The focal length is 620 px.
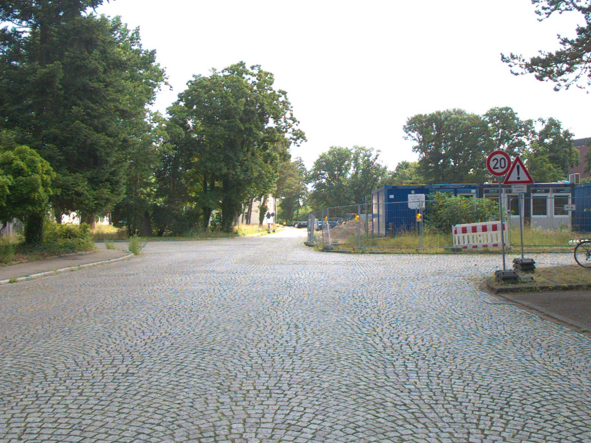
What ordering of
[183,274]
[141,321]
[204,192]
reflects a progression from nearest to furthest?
[141,321] < [183,274] < [204,192]

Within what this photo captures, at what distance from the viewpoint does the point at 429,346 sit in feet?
24.7

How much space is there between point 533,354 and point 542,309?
4.05 meters

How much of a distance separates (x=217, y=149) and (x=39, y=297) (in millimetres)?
50949

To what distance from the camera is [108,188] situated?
2764 cm

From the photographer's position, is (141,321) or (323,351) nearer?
(323,351)

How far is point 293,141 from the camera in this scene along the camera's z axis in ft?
222

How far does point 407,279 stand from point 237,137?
49137mm

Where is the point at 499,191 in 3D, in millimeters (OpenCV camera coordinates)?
(10472, -1480, 31841)

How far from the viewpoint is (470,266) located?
1944 cm

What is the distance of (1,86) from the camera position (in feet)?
83.1

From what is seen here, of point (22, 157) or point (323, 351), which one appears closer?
point (323, 351)

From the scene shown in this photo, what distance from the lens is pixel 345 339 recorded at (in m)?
8.14

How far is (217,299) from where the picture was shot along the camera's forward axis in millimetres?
11957

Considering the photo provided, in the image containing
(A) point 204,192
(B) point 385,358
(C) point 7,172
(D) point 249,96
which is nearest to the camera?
(B) point 385,358

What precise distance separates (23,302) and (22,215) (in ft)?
39.7

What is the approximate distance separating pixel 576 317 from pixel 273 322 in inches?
192

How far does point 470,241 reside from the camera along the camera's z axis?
24634mm

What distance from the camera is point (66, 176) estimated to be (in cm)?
2548

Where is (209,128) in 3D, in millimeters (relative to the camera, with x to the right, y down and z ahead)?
(-9172, -9429, 66651)

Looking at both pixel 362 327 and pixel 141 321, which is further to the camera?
pixel 141 321

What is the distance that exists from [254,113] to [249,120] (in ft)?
2.61

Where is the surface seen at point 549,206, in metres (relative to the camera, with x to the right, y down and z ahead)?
(13.09, -0.76, 31.87)
